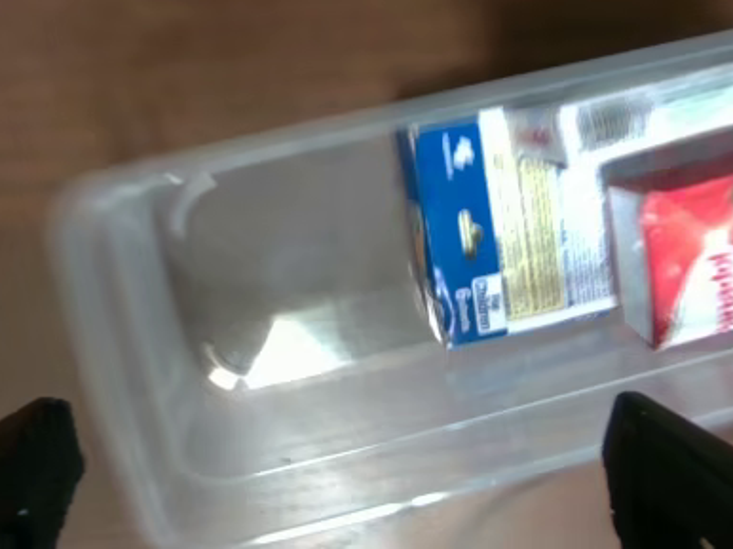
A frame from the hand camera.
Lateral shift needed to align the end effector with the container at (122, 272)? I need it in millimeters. Just about 93 millimeters to the left.
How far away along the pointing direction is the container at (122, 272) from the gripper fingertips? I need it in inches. Around 6.7 inches to go.
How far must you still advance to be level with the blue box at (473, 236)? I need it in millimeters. 163 millimeters or so.
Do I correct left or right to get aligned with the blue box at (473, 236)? That's right.
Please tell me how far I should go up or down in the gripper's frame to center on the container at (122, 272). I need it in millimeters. It's 79 millimeters down in the gripper's frame.
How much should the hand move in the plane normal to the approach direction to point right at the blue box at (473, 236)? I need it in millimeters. It's 64 millimeters to the right and 55 millimeters down.
